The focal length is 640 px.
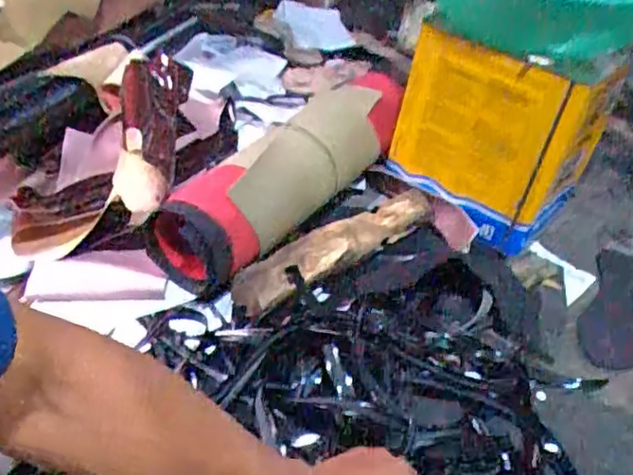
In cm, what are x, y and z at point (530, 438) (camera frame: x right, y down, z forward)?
(21.8, 20.5, 64.8)

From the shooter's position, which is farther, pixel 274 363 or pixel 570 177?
pixel 570 177

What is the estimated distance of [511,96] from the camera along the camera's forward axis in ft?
2.721

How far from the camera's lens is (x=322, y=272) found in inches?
30.30

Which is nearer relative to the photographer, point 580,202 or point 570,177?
point 570,177

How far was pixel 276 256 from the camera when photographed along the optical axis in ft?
2.553

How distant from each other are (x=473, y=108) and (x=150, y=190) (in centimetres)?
44.3

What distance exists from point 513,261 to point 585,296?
112 mm

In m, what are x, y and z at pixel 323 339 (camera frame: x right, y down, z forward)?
(0.007, 0.105, 0.662)

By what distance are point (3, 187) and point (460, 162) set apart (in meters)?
0.638

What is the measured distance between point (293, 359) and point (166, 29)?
728 millimetres

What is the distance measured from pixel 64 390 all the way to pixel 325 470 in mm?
218

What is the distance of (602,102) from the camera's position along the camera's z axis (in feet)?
2.747

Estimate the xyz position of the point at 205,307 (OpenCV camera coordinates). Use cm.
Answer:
(-12.5, 7.9, 73.2)

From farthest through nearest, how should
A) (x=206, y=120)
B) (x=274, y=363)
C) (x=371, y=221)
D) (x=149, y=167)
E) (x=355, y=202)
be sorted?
(x=206, y=120) > (x=355, y=202) > (x=371, y=221) > (x=149, y=167) > (x=274, y=363)

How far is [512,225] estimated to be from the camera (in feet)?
2.825

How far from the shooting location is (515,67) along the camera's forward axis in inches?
30.35

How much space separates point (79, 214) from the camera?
0.809 metres

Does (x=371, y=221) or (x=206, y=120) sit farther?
(x=206, y=120)

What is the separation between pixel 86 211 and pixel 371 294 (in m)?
0.371

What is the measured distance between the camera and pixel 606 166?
1.029 meters

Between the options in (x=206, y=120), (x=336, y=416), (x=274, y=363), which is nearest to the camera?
(x=336, y=416)

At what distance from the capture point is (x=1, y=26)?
0.925 m
